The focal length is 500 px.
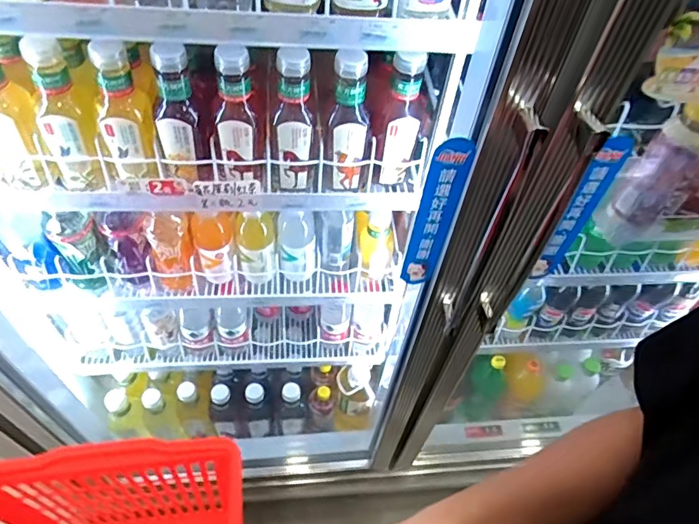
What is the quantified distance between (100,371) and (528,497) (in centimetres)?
100.0

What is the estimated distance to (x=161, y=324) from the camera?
0.993 meters

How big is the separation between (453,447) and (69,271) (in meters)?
0.978

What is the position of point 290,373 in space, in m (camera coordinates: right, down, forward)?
(-0.142, 0.268, 1.188)

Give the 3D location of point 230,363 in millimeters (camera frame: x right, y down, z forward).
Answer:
(-265, 226, 1105)

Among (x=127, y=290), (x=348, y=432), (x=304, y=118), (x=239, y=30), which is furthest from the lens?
(x=348, y=432)

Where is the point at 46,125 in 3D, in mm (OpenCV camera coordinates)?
(-376, -169, 615)

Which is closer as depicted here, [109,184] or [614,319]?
[109,184]

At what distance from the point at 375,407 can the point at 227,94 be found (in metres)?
0.843

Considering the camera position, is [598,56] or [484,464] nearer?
[598,56]

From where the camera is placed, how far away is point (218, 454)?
543 millimetres

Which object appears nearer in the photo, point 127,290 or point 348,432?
point 127,290

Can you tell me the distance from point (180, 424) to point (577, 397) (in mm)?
1022

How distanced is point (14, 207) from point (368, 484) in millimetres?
1030

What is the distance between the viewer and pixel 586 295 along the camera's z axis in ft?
3.478

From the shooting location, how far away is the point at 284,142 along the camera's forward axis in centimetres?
66.5

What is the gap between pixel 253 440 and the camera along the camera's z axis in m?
1.232

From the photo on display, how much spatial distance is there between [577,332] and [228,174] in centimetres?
89.2

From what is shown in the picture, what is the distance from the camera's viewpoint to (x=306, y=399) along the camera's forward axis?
1.224 metres

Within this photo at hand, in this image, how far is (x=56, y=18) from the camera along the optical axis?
48.8 cm

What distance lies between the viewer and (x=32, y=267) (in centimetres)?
83.0

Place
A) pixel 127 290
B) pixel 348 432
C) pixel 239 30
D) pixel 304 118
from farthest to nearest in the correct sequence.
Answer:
1. pixel 348 432
2. pixel 127 290
3. pixel 304 118
4. pixel 239 30

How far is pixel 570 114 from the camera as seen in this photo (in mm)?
436
